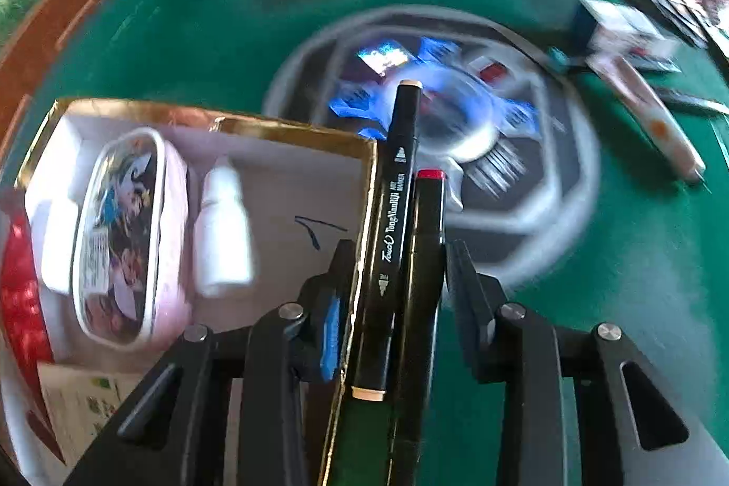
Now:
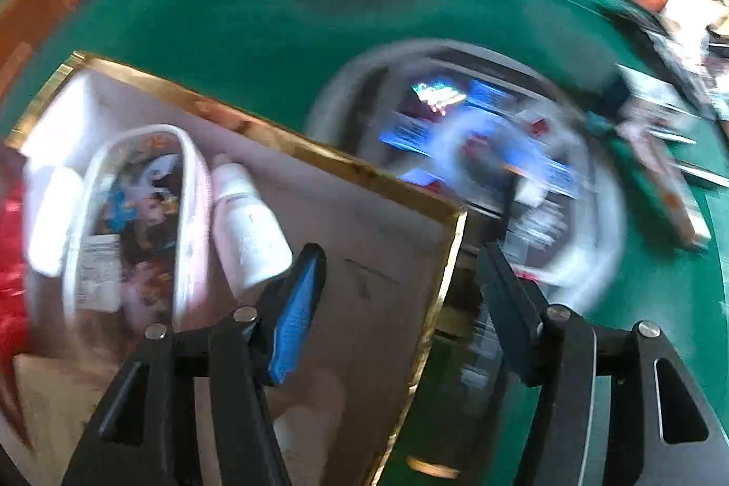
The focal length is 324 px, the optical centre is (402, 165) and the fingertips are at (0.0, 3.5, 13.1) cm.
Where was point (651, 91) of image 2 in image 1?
[622, 19]
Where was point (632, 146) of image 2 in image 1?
[606, 77]
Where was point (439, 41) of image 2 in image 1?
[388, 9]
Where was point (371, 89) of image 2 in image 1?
[319, 64]
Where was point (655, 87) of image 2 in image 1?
[626, 15]
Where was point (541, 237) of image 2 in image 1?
[498, 182]
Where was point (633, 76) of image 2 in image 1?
[599, 6]
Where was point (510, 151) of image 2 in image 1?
[464, 101]
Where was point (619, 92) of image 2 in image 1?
[586, 25]
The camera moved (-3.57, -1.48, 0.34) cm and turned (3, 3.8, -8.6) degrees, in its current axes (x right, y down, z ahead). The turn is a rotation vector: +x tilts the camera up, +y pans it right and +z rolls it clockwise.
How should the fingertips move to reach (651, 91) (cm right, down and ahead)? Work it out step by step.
In image 1: (622, 19)
Lens distortion: too large to triangulate
Depth ≈ 19.9 cm
Right of the camera ≈ 20.2 cm
Down from the camera ≈ -6.0 cm
Offset = (right, down, depth) - fingertips = (20.2, -6.0, 19.9) - (0.0, 3.5, 13.1) = (20.2, -9.5, 6.8) cm
Between the fingers? no
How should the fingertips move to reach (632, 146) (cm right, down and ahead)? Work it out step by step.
In image 1: (606, 77)
Lens distortion: too large to triangulate
Depth ≈ 18.8 cm
Right of the camera ≈ 16.5 cm
Down from the camera ≈ -1.4 cm
Offset = (right, down, depth) - fingertips = (16.5, -1.4, 18.8) - (0.0, 3.5, 13.1) = (16.5, -4.9, 5.7) cm
Between the fingers? no
